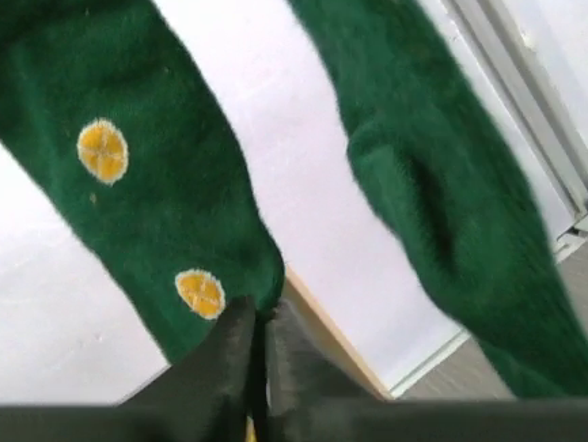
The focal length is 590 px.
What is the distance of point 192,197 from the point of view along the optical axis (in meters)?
0.15

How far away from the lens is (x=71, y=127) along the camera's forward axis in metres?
0.14

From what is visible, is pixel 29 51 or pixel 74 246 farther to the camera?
pixel 74 246

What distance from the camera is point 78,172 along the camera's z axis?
14.8cm

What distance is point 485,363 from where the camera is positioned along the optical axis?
429 mm

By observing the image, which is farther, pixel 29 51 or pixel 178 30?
pixel 178 30

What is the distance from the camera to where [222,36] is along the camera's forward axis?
0.46 m

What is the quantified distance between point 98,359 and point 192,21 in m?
0.29

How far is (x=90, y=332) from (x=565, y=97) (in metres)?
0.45

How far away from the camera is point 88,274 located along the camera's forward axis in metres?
0.48

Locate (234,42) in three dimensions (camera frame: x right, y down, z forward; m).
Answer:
(-0.048, -0.140, 0.466)

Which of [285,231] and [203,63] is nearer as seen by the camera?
[203,63]

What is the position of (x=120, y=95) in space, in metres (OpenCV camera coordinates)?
(-0.043, -0.031, 0.143)

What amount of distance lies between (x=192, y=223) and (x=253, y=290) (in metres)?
0.02

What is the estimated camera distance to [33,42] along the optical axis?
14.3 centimetres

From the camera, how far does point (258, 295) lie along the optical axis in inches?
5.77

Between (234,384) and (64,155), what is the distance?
0.290 feet

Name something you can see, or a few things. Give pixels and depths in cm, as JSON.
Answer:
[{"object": "dotted dark green sock", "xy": [155, 182], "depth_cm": 14.7}]
